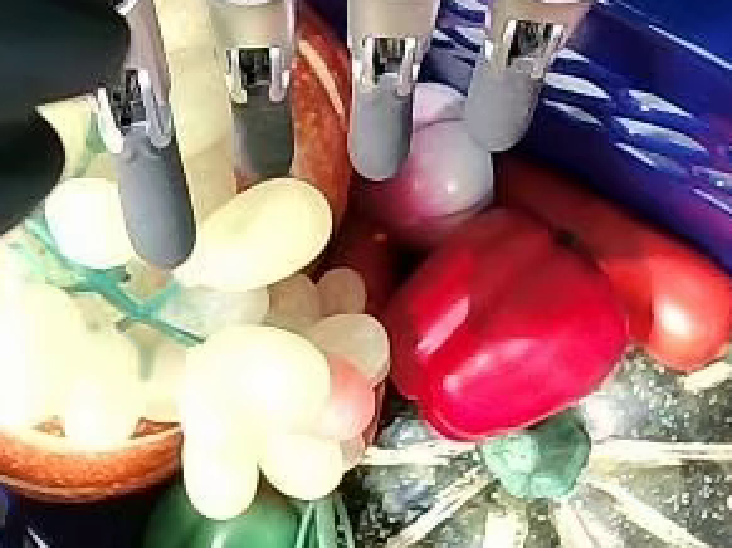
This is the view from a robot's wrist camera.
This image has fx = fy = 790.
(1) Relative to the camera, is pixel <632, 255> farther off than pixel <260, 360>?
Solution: Yes.
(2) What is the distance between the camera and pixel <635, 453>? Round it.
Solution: Around 12 in.
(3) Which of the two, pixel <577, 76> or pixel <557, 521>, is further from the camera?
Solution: Pixel <557, 521>.
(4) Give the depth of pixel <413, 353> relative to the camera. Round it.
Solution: Around 11 in.
